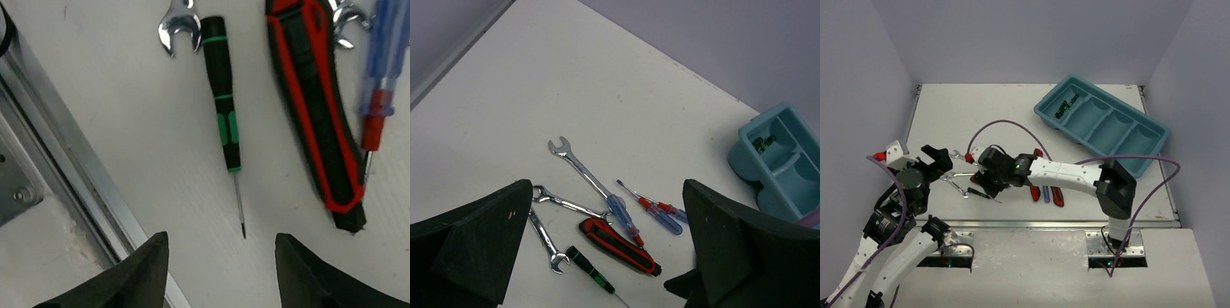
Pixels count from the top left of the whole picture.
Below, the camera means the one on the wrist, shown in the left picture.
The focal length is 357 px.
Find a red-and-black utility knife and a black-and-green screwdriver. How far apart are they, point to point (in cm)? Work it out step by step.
Red-and-black utility knife: at (320, 121), depth ≈ 21.6 cm
Black-and-green screwdriver: at (222, 116), depth ≈ 23.2 cm
Difference across the image ≈ 6.0 cm
Depth difference = 23.2 − 21.6 = 1.6 cm
Straight-line distance = √(difference across the image² + depth difference²) = √(6.0² + 1.6²) = 6.2 cm
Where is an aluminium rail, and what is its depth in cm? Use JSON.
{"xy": [67, 166], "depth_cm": 25.8}
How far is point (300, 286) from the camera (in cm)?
9.8
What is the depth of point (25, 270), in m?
0.273
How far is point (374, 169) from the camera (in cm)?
23.7
